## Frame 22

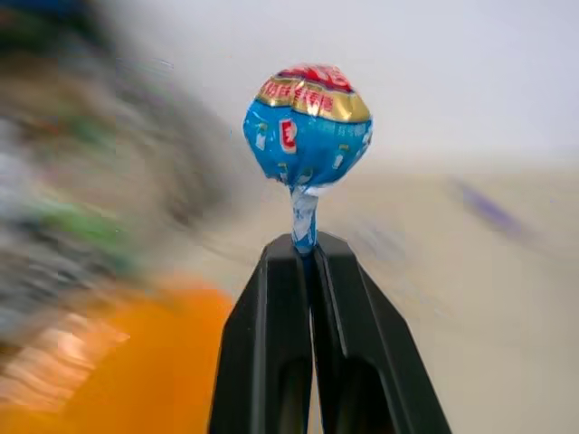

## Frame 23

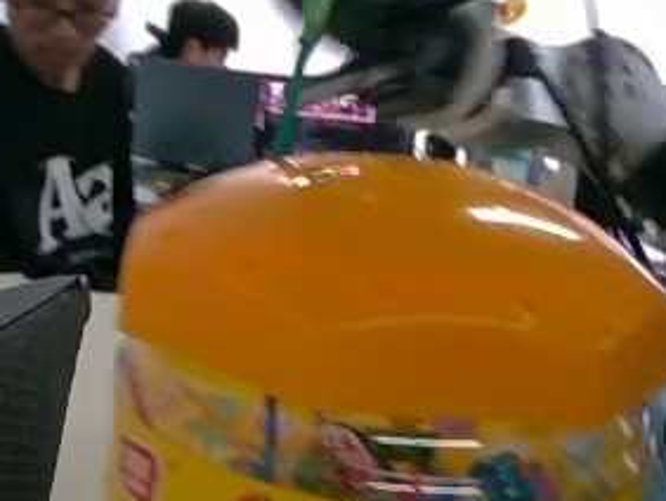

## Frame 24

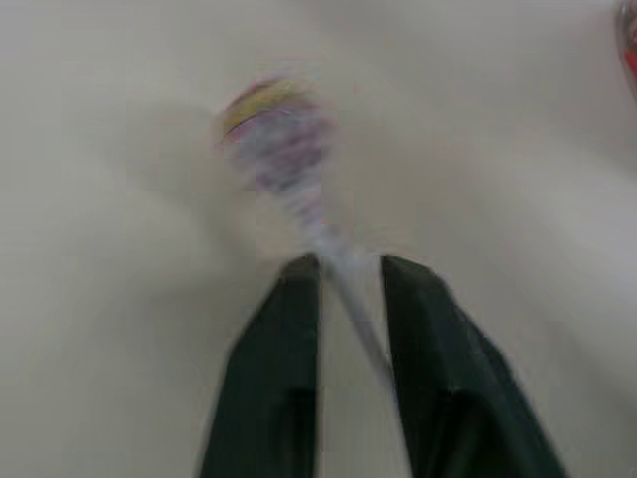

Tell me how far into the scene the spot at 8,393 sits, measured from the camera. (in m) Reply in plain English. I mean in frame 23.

The distance from the camera to the spot at 8,393 is 0.077 m.

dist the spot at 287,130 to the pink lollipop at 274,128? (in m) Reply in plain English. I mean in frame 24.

The Euclidean distance from the spot at 287,130 to the pink lollipop at 274,128 measures 0.003 m.

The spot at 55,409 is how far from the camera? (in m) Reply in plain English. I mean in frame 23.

The estimated depth of the spot at 55,409 from the camera is 0.089 m.

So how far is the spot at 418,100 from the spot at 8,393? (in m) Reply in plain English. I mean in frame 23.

The 3D distance between the spot at 418,100 and the spot at 8,393 comes to 0.368 m.

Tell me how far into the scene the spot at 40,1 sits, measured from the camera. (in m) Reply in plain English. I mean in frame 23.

The camera sees the spot at 40,1 at a depth of 0.989 m.

